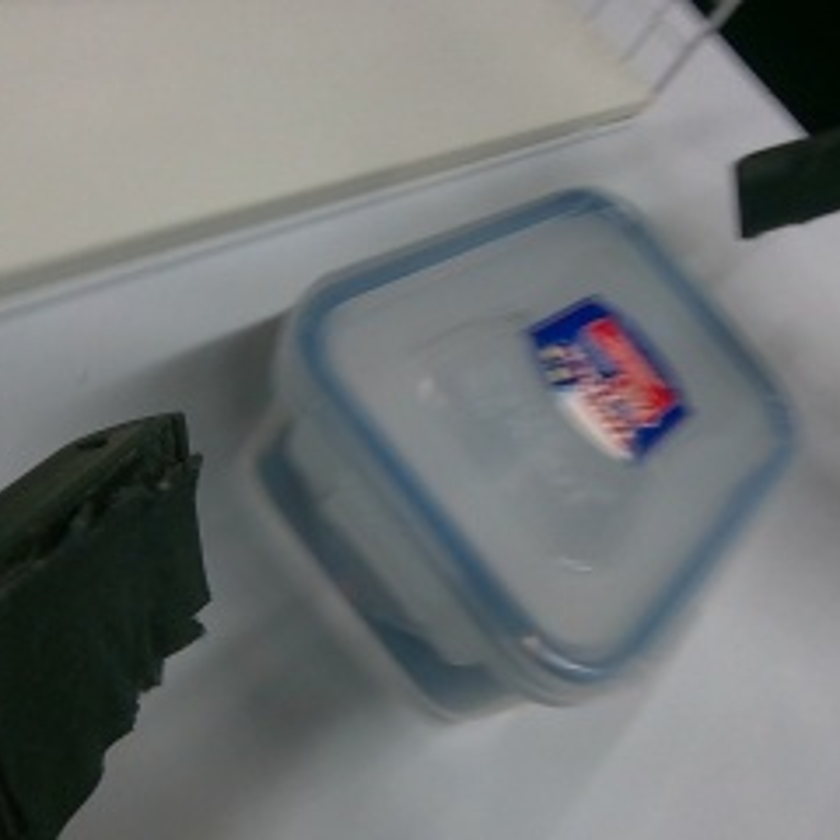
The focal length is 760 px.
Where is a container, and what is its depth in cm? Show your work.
Position in the image: (523, 446)
Opposite edges: (364, 262), (674, 624)
Size in the image = sqrt((674 - 364)**2 + (624 - 262)**2) = 477 px
Real size ~ 9.2 cm
Depth = focal length * real size / size in the image = 760 * 9.2 / 477 = 14.7 cm
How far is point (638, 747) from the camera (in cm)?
18.6
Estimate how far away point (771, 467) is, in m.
0.19
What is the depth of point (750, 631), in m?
0.23
